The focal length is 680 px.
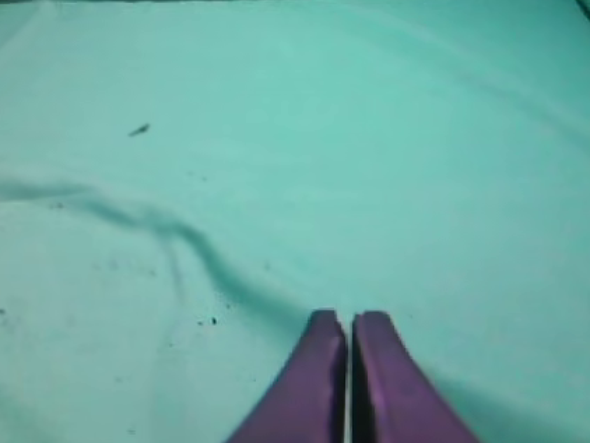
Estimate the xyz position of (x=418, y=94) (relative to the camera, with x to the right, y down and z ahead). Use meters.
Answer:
(0.086, -0.089, 0.470)

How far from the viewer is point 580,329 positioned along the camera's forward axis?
302 millimetres

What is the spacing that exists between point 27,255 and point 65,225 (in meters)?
0.025

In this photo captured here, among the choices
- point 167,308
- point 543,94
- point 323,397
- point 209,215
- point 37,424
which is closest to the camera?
point 323,397

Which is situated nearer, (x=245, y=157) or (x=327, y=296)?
(x=327, y=296)

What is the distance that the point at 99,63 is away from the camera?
0.545 m

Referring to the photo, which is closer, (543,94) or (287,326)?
(287,326)

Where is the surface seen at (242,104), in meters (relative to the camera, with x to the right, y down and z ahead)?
(-0.037, -0.083, 0.481)

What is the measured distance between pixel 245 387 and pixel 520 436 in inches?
4.40

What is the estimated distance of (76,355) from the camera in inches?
12.53

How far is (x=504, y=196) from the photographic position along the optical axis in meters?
0.377

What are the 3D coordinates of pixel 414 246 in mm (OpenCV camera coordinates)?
(62, 13, 353)

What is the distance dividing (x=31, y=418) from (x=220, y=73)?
0.975ft

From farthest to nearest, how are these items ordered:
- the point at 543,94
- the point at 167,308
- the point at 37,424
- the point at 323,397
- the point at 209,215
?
the point at 543,94 > the point at 209,215 > the point at 167,308 > the point at 37,424 > the point at 323,397

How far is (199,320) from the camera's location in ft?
1.080

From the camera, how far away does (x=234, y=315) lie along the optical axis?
1.081ft

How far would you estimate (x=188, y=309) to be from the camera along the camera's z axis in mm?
335

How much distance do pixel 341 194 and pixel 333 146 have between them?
0.168 feet

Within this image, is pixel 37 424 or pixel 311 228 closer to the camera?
pixel 37 424

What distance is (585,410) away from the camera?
0.271m

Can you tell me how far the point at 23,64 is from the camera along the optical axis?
1.802 feet

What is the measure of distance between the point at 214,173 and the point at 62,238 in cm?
9.2

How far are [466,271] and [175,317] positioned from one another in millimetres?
140
